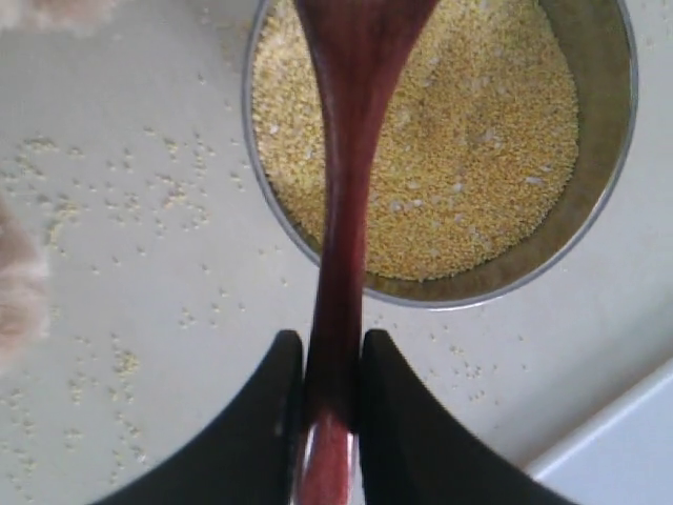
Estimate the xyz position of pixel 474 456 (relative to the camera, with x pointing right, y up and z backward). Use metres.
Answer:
(0.019, -0.031, -0.071)

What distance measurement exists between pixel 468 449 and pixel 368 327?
0.181m

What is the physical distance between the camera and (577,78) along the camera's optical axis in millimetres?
200

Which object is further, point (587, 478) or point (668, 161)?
point (587, 478)

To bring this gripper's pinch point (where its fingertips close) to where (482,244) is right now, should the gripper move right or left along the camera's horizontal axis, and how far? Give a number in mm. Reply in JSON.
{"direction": "right", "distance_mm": 59}

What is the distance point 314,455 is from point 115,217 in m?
0.157

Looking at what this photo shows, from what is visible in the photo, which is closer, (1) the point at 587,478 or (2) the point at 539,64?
(2) the point at 539,64

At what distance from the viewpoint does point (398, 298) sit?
0.181m

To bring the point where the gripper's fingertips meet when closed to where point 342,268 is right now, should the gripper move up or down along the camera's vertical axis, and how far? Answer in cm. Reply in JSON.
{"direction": "up", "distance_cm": 2.4}

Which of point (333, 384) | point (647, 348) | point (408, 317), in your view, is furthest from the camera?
point (647, 348)

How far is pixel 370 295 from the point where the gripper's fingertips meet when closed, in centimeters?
6.0

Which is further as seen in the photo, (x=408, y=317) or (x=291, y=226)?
(x=408, y=317)

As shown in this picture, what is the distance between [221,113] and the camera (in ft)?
0.720

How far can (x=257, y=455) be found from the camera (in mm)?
70

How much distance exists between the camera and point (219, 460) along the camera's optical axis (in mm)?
68

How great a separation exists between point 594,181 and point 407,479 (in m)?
0.166

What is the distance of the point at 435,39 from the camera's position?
7.57 inches

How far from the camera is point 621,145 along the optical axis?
0.190 metres

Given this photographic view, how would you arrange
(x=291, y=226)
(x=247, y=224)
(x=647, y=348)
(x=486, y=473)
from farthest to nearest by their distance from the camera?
(x=647, y=348) → (x=247, y=224) → (x=291, y=226) → (x=486, y=473)

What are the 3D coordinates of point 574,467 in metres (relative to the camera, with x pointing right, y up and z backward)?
(0.133, -0.131, -0.289)

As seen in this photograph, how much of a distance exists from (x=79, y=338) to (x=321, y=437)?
0.167 meters

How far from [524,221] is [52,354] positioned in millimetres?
206

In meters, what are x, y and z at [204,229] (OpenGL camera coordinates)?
(-0.057, 0.000, -0.228)

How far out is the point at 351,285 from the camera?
0.335 feet

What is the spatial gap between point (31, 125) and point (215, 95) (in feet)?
0.237

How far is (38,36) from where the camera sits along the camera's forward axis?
0.201m

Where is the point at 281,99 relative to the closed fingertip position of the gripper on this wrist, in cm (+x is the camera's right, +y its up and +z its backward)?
(-1.7, 7.6, -5.3)
